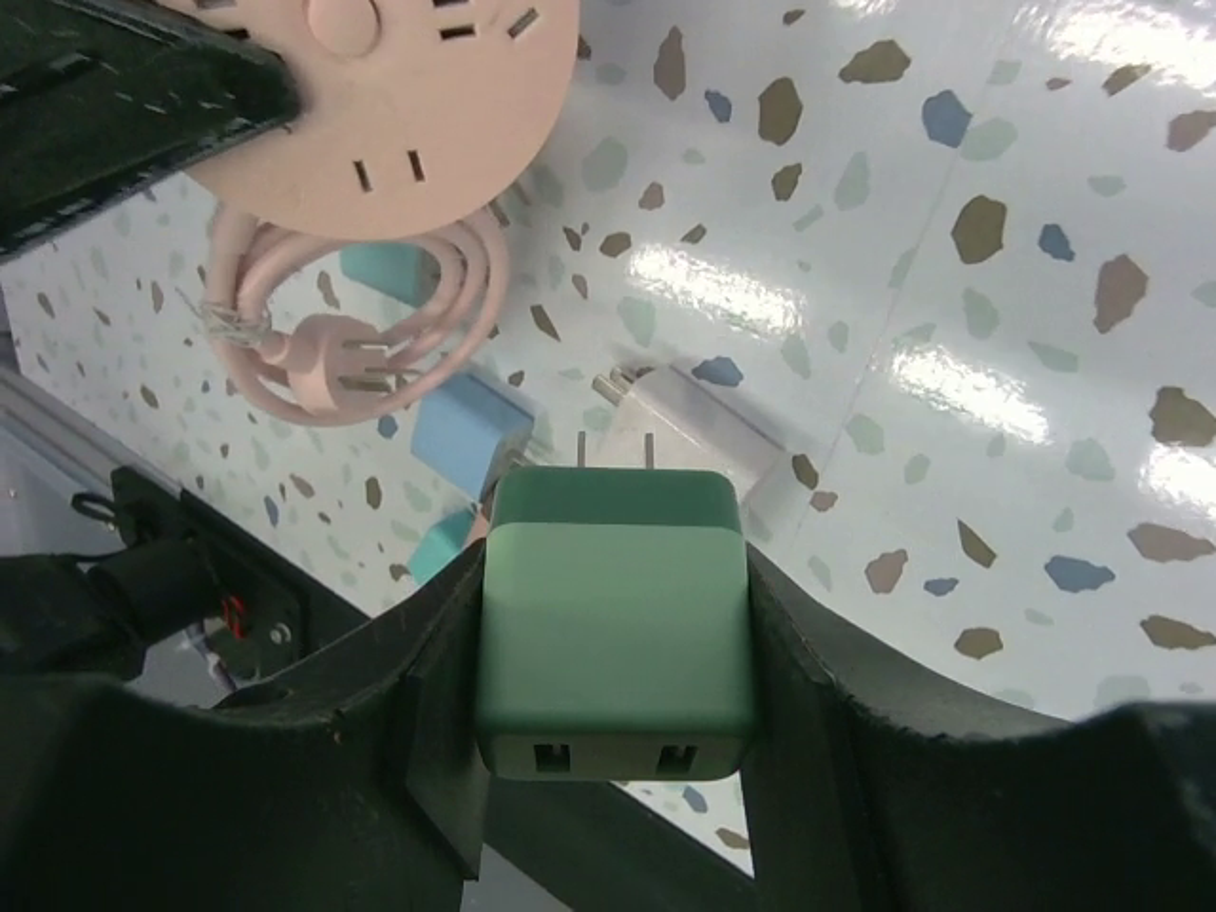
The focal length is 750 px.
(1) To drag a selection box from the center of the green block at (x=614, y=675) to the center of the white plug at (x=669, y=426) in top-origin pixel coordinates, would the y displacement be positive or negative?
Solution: negative
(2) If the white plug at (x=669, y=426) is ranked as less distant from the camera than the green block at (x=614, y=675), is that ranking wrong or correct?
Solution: wrong
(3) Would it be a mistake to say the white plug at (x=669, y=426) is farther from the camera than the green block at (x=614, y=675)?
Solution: no
